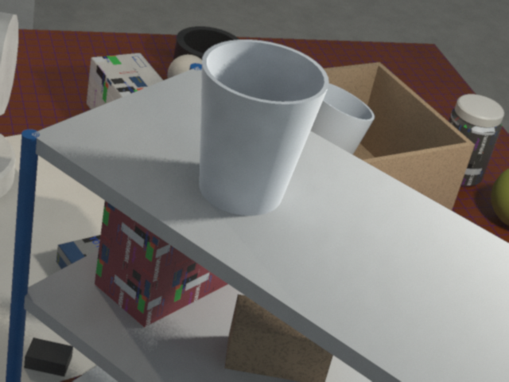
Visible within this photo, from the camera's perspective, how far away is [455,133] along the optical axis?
1.268 m

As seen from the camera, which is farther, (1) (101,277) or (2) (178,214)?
(1) (101,277)

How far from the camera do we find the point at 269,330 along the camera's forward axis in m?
0.788

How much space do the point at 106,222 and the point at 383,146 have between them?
2.111 ft

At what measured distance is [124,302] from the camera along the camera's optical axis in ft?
2.754

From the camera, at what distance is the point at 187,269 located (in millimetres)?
833

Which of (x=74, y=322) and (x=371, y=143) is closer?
(x=74, y=322)

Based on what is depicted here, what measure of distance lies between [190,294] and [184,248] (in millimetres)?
166

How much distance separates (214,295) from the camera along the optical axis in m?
0.879

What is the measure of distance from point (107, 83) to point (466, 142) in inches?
17.58

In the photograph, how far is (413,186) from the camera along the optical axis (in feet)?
4.067

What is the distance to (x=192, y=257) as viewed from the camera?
693mm

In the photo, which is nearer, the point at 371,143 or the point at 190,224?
the point at 190,224

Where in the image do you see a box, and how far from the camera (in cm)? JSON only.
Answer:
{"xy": [272, 346], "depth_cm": 79.4}

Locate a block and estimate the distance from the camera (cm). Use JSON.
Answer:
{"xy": [48, 356], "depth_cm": 99.1}

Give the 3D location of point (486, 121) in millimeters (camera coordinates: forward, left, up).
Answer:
(1341, -293, 88)

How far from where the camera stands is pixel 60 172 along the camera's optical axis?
4.146 ft

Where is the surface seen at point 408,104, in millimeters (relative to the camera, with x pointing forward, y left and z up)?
(1337, -194, 109)

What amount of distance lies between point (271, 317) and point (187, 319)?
82 millimetres
